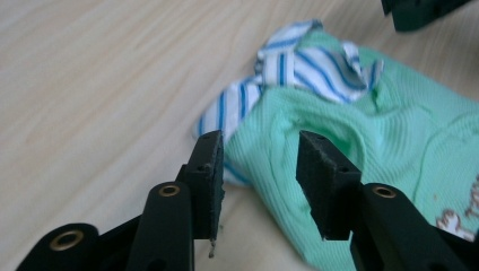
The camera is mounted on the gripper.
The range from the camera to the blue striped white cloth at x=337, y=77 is 16.4 centimetres.
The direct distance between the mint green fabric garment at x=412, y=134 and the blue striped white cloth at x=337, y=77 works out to 7.2 centimetres.
